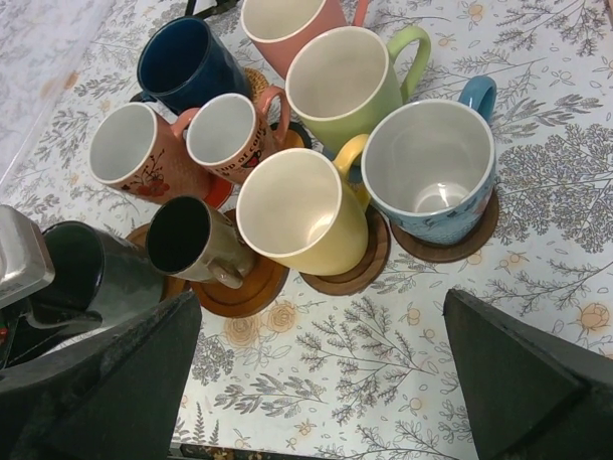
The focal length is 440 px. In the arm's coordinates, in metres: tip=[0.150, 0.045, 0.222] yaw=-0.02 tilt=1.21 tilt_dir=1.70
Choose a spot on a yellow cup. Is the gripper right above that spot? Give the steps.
Yellow cup: pixel (299, 206)
Going straight down, the gripper lands at: (428, 346)
Gap right in the image ≈ -0.090 m
Gap up in the image ≈ 0.114 m
Image right, in the arm's axes = (cos(yaw), sin(yaw)) = (cos(-0.02), sin(-0.02)) = (1.000, -0.020)
Image up, in the arm's axes = (-sin(yaw), cos(yaw)) = (0.020, 1.000)
Move = gap right * image right + gap up * image up = -0.090 * (1.000, -0.020) + 0.114 * (0.020, 1.000) = (-0.088, 0.116) m
New position = tip + move = (0.150, 0.045) + (-0.088, 0.116) = (0.062, 0.161) m
Length of the move = sqrt((-0.088)^2 + 0.116^2) = 0.146 m
Lined up (within 0.02 m)? 0.146 >= 0.02, so no
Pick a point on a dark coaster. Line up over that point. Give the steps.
Dark coaster: pixel (232, 302)
Going straight down, the gripper lands at: (428, 346)
Gap right in the image ≈ -0.177 m
Gap up in the image ≈ 0.045 m
Image right, in the arm's axes = (cos(yaw), sin(yaw)) = (cos(-0.02), sin(-0.02)) = (1.000, -0.020)
Image up, in the arm's axes = (-sin(yaw), cos(yaw)) = (0.020, 1.000)
Move = gap right * image right + gap up * image up = -0.177 * (1.000, -0.020) + 0.045 * (0.020, 1.000) = (-0.176, 0.049) m
New position = tip + move = (0.150, 0.045) + (-0.176, 0.049) = (-0.026, 0.094) m
Length of the move = sqrt((-0.176)^2 + 0.049^2) = 0.183 m
Lined up to begin with (within 0.02 m)? 0.183 >= 0.02, so no
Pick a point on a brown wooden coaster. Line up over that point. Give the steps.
Brown wooden coaster: pixel (345, 284)
Going straight down, the gripper lands at: (428, 346)
Gap right in the image ≈ -0.066 m
Gap up in the image ≈ 0.055 m
Image right, in the arm's axes = (cos(yaw), sin(yaw)) = (cos(-0.02), sin(-0.02)) = (1.000, -0.020)
Image up, in the arm's axes = (-sin(yaw), cos(yaw)) = (0.020, 1.000)
Move = gap right * image right + gap up * image up = -0.066 * (1.000, -0.020) + 0.055 * (0.020, 1.000) = (-0.065, 0.056) m
New position = tip + move = (0.150, 0.045) + (-0.065, 0.056) = (0.085, 0.101) m
Length of the move = sqrt((-0.065)^2 + 0.056^2) = 0.086 m
Lined up to begin with (within 0.02 m)? 0.086 >= 0.02, so no
